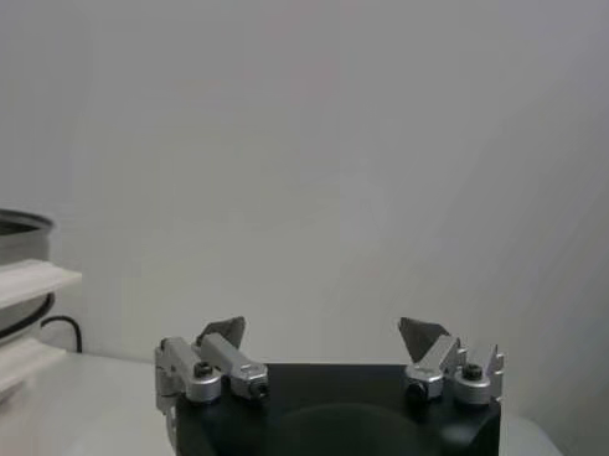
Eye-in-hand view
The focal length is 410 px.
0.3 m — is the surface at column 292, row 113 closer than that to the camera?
No.
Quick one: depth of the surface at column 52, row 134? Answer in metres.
0.600 m.
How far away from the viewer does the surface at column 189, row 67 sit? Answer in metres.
0.569 m.
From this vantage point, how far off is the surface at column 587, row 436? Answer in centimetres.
52.9 cm.
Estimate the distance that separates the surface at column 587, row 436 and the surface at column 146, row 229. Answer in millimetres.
656 mm.
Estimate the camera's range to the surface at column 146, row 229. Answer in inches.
23.1 in.
